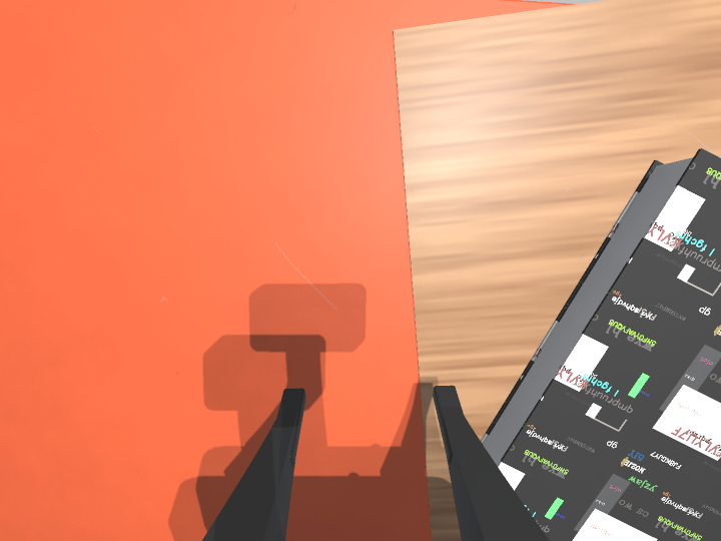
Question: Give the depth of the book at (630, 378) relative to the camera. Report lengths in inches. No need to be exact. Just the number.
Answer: 5

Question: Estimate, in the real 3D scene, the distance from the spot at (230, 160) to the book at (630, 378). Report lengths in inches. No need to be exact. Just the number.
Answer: 7

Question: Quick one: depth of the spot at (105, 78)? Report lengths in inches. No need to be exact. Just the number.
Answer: 5

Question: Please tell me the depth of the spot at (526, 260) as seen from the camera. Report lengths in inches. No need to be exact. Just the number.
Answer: 5

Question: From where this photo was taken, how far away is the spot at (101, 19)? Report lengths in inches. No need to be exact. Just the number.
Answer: 5

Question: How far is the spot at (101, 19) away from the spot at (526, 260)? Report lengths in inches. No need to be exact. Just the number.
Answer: 8

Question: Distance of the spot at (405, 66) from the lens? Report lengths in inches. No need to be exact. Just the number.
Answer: 5

